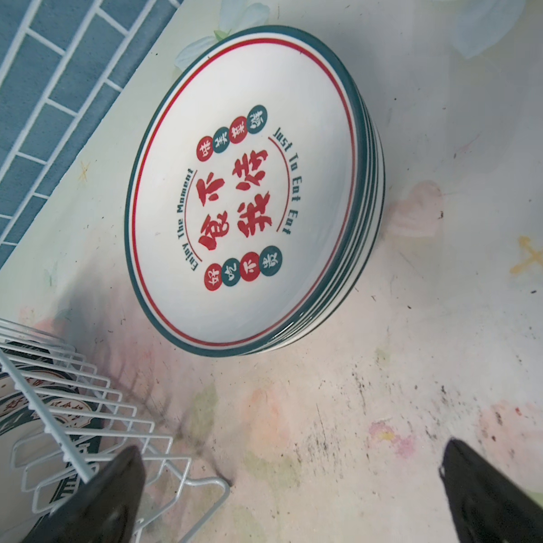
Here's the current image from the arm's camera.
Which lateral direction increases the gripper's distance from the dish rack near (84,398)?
right

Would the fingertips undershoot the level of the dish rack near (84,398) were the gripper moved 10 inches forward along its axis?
no

